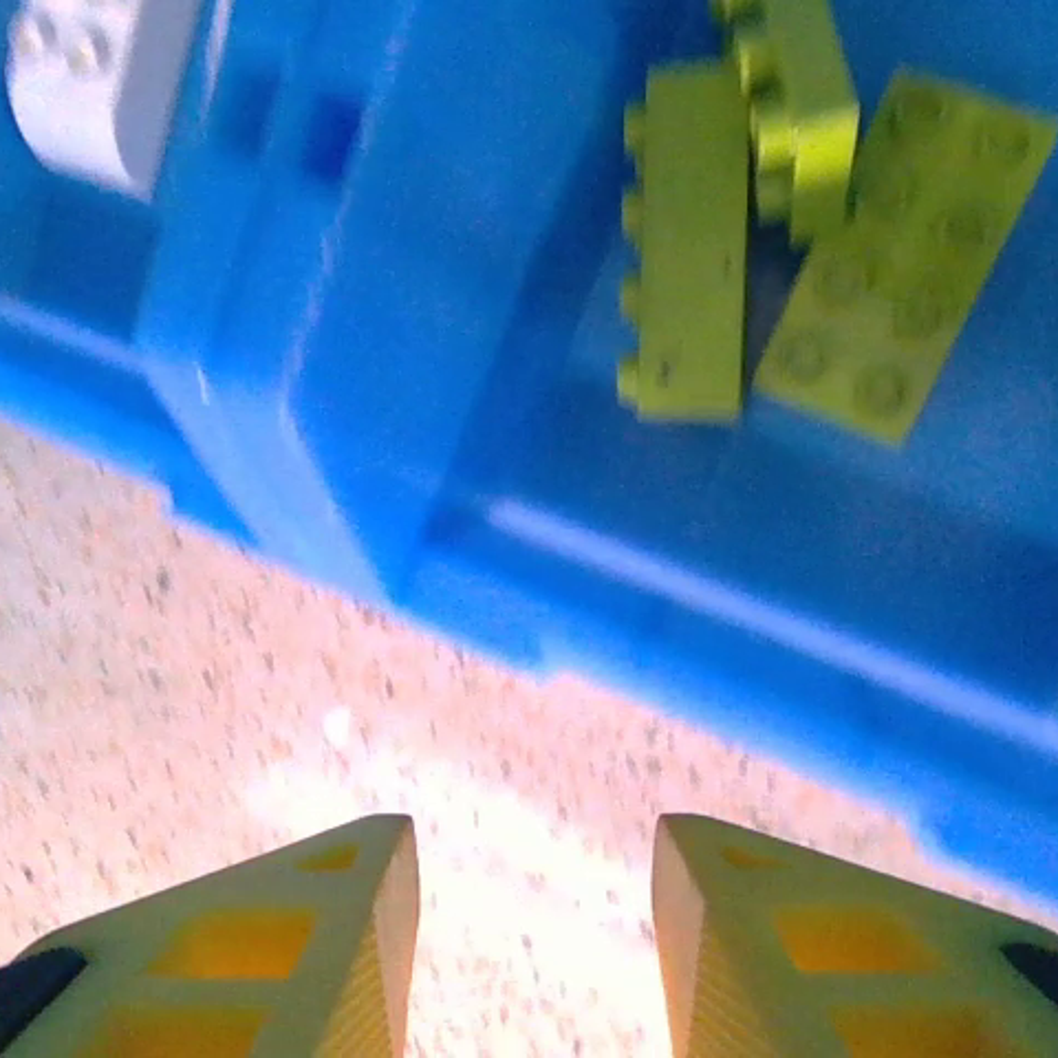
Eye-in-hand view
<question>From the camera's view, the lime green lego located at x=951, y=159 is not on which side of the white lego located at x=93, y=65: right or left?
A) left
B) right</question>
<answer>A</answer>
<question>Would turning the camera right swing it toward or away from the lime green lego located at x=951, y=159?
A) away from
B) toward</question>
<answer>B</answer>
<question>If the blue tray located at x=353, y=340 were pushed directly away from the centre of the photo, which way would it move in the image, left or right?
A) left
B) right</question>
<answer>A</answer>
<question>If you cut the picture in two and binned the half without the white lego located at x=93, y=65, which half, right or left, did you bin?
A) right
B) left</question>
<answer>A</answer>
